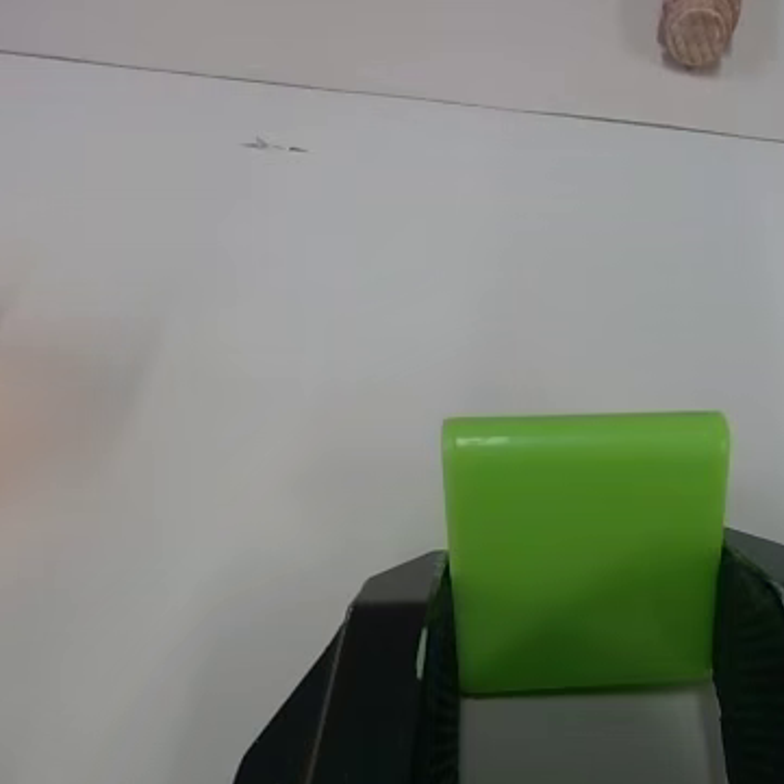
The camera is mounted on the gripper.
Measured across, the light green block comes to 3 centimetres.
The distance from the camera to the light green block is 9 centimetres.
